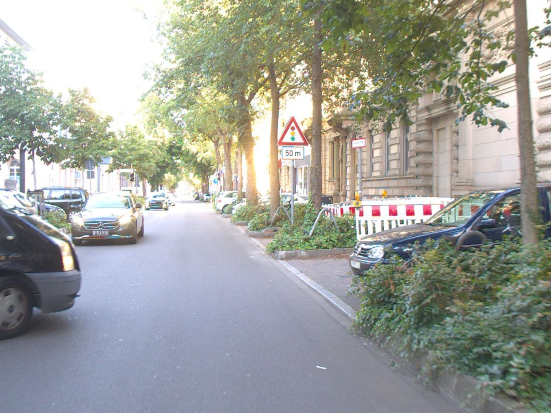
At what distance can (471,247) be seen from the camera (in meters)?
7.65

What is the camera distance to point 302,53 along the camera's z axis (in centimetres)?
1814

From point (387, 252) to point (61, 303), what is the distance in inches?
158

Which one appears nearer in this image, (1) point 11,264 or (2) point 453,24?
(1) point 11,264

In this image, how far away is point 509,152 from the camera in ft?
58.5

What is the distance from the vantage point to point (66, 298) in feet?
23.0

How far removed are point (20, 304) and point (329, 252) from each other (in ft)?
30.2

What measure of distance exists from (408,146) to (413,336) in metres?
21.6

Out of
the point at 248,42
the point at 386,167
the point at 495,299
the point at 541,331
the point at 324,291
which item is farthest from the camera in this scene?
the point at 386,167

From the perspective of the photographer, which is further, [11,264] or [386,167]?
[386,167]

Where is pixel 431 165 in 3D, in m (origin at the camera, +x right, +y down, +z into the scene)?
(5.66, -1.42, 24.15)

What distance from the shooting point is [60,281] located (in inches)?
275

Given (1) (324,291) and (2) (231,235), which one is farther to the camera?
(2) (231,235)

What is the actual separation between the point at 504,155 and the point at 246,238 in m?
8.42

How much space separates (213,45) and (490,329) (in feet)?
42.7

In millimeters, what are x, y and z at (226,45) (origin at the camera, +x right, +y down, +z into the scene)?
(-1238, -3882, 16476)

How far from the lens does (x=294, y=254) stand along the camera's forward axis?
49.4 ft

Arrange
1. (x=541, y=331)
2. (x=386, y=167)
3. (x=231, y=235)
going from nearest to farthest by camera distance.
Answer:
(x=541, y=331) → (x=231, y=235) → (x=386, y=167)

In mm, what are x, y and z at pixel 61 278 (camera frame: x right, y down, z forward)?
(-2320, 745, 7021)

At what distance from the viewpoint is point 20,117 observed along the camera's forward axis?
25.1 metres

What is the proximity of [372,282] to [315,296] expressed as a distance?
2.55 m

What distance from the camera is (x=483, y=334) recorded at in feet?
16.2

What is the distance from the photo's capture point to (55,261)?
6.94 m
